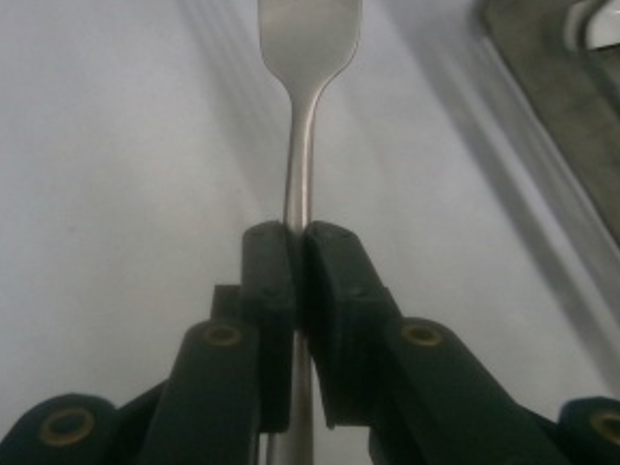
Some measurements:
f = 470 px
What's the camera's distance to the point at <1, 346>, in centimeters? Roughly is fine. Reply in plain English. Looking through the camera, the point at <1, 346> is about 14 cm away.
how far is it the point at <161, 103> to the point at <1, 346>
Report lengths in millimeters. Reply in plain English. The real-world distance between the point at <161, 103> and the point at <1, 346> is approximately 96 mm.
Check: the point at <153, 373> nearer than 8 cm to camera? No
